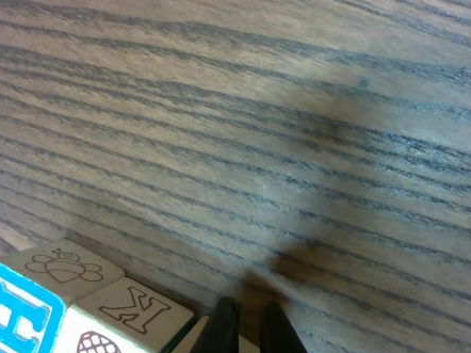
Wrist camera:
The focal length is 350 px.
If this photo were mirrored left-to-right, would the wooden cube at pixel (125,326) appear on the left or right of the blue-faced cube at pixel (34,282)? left
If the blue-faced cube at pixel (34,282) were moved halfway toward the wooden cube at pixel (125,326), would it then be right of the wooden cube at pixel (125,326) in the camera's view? no
